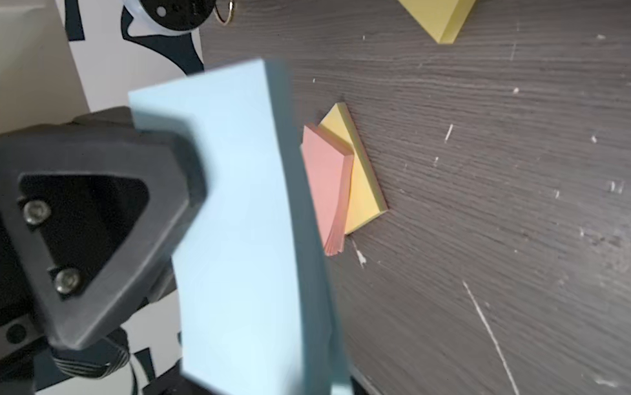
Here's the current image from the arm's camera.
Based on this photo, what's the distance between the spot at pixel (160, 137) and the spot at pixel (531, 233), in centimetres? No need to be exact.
~16 cm.

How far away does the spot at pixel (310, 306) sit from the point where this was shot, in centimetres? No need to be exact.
~9 cm.

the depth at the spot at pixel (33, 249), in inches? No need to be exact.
~5 in.

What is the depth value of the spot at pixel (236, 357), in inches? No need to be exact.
~4 in.

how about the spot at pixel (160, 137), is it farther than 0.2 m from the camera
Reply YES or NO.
NO.

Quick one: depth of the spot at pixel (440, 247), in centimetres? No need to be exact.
~25 cm.

